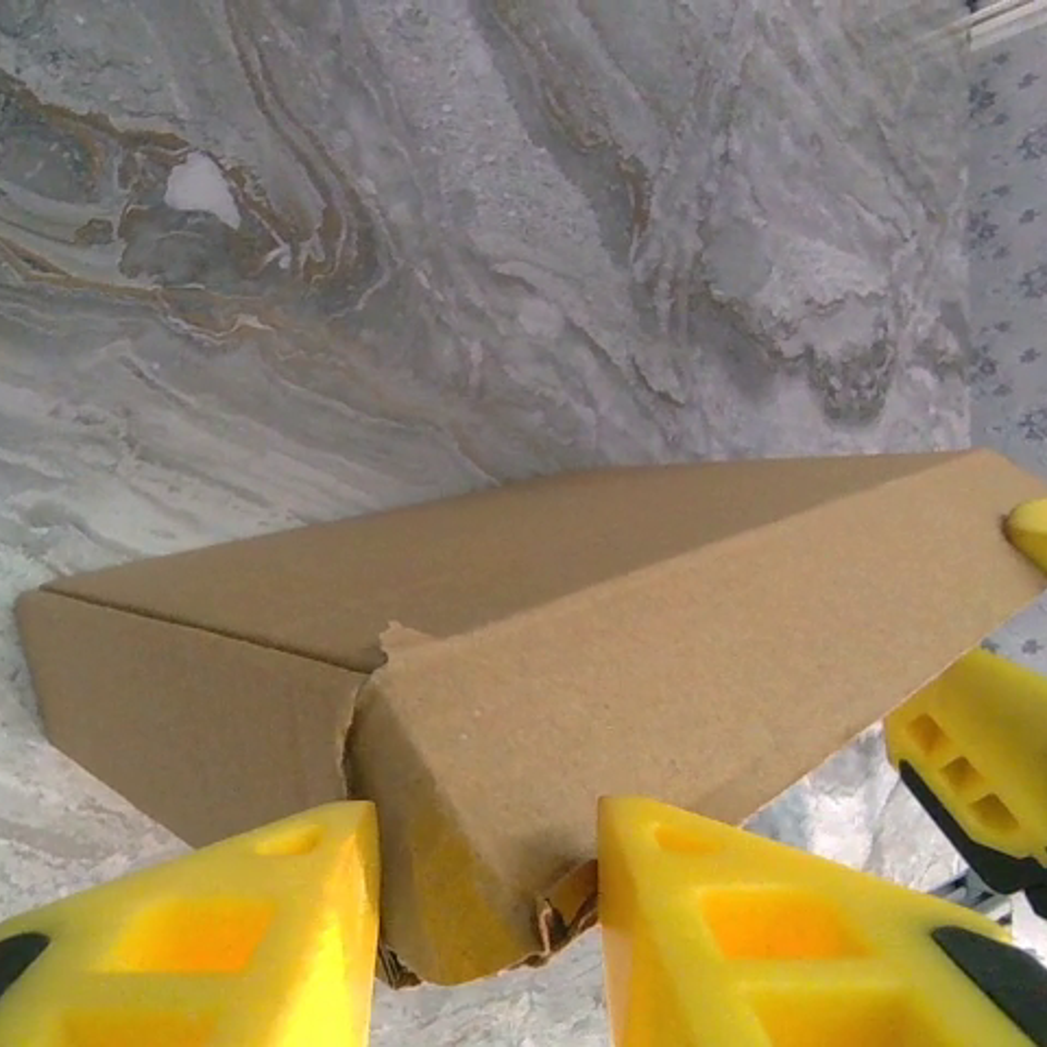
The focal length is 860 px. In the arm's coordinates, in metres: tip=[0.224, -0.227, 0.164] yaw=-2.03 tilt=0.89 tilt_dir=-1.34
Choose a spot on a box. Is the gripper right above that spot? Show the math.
Box: at (480, 664)
Where the gripper would land: (480, 846)
Offset right in the picture: about 0.006 m
Offset up in the picture: about 0.019 m
Picture right, in the arm's axes = (cos(yaw), sin(yaw)) = (cos(-2.03), sin(-2.03)) = (-0.443, -0.896)
Picture up, in the arm's axes = (-sin(yaw), cos(yaw)) = (0.896, -0.443)
Move = offset right * picture right + offset up * picture up = 0.006 * (-0.443, -0.896) + 0.019 * (0.896, -0.443) = (0.014, -0.014) m
Goal = tip + move = (0.224, -0.227) + (0.014, -0.014) = (0.238, -0.241) m
Distance to move = sqrt(0.014^2 + (-0.014)^2) = 0.01980 m
Lined up (within 0.02 m)? 0.01980 < 0.02, so yes
